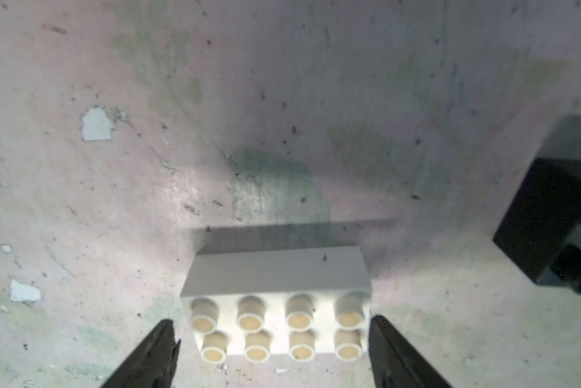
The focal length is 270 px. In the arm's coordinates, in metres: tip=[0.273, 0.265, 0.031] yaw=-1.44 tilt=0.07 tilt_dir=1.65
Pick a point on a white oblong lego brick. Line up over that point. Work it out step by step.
White oblong lego brick: at (277, 301)
Going straight down, the gripper lands at: (267, 327)
Error right in the image ≈ 0.003 m
Error up in the image ≈ 0.014 m
Image right, in the arm's axes = (cos(yaw), sin(yaw)) = (cos(-1.44), sin(-1.44)) = (0.130, -0.991)
Image up, in the arm's axes = (-sin(yaw), cos(yaw)) = (0.991, 0.130)
Move = error right × image right + error up × image up = 0.003 × (0.130, -0.991) + 0.014 × (0.991, 0.130) = (0.014, -0.001) m
New position = tip + move = (0.273, 0.265) + (0.014, -0.001) = (0.287, 0.264) m
Distance to move = √(0.014² + (-0.001)²) = 0.014 m
Lined up before moving (within 0.02 m)? 0.014 < 0.02, so yes
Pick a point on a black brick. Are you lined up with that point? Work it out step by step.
Black brick: at (571, 210)
Going straight down, the gripper lands at: (267, 327)
Error right in the image ≈ 0.083 m
Error up in the image ≈ 0.049 m
Image right, in the arm's axes = (cos(yaw), sin(yaw)) = (cos(-1.44), sin(-1.44)) = (0.130, -0.991)
Image up, in the arm's axes = (-sin(yaw), cos(yaw)) = (0.991, 0.130)
Move = error right × image right + error up × image up = 0.083 × (0.130, -0.991) + 0.049 × (0.991, 0.130) = (0.059, -0.076) m
New position = tip + move = (0.273, 0.265) + (0.059, -0.076) = (0.332, 0.189) m
Distance to move = √(0.059² + (-0.076)²) = 0.096 m
Lined up (within 0.02 m)? 0.096 ≥ 0.02, so no
